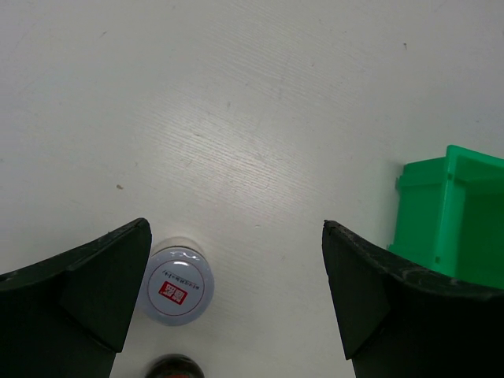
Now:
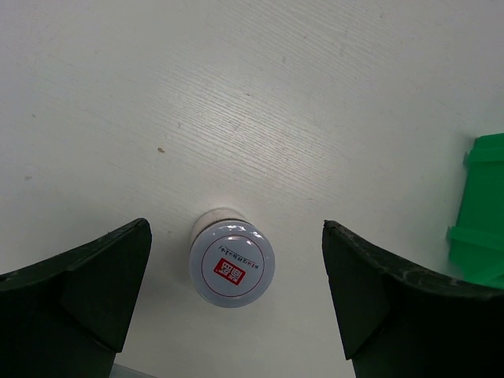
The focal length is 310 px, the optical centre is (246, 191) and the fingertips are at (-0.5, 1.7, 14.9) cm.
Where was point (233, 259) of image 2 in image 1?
[175, 281]
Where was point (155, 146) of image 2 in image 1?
[114, 184]
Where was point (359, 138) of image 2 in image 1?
[300, 169]
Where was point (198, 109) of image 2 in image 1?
[152, 149]
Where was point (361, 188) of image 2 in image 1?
[305, 214]
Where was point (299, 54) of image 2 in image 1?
[242, 99]
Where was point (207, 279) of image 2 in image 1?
[153, 300]
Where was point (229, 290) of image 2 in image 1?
[173, 309]
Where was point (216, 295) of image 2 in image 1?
[161, 314]
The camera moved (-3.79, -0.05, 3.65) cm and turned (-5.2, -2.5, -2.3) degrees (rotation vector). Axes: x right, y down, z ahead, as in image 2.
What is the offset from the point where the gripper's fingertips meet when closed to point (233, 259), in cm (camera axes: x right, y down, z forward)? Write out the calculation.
Match in image 1: (175, 281)
Lens distortion: small
With the camera's turn undone = (175, 281) rotated by (5.2, 2.5, 2.3) degrees = (188, 248)
Disparity in x = 188 - 233 = -45 px
Pixels from centre = 188 - 246 = -58 px
Depth = (focal length * move right - pixels from centre * move ahead) / disparity = (310 * (-3.79) - (-58) * 3.65) / (-45) = (-1174.9 - (-211.7)) / (-45) = -963.2 / (-45) = 21.4 cm
Right of the camera = (x - centre x) * depth / focal length = (233 - 246) * 21.4 / 310 = -0.9 cm
Down from the camera = (y - centre y) * depth / focal length = (259 - 191) * 21.4 / 310 = 4.7 cm
Offset = (right, down, depth) - fingertips = (-0.9, 4.7, 21.4) - (-0.5, 1.7, 14.9) = (-0.4, 3.0, 6.5) cm
Between the fingers? no
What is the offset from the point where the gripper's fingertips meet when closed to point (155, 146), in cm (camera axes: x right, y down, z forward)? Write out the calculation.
Match in image 1: (114, 184)
Lens distortion: small
With the camera's turn undone = (114, 184) rotated by (5.2, 2.5, 2.3) degrees = (130, 151)
Disparity in x = 130 - 155 = -25 px
Pixels from centre = 130 - 246 = -116 px
Depth = (focal length * move right - pixels from centre * move ahead) / disparity = (310 * (-3.79) - (-116) * 3.65) / (-25) = (-1174.9 - (-423.4)) / (-25) = -751.5 / (-25) = 30.1 cm
Right of the camera = (x - centre x) * depth / focal length = (155 - 246) * 30.1 / 310 = -8.8 cm
Down from the camera = (y - centre y) * depth / focal length = (146 - 191) * 30.1 / 310 = -4.4 cm
Offset = (right, down, depth) - fingertips = (-8.8, -4.4, 30.1) - (-0.5, 1.7, 14.9) = (-8.3, -6.1, 15.2) cm
Between the fingers? no
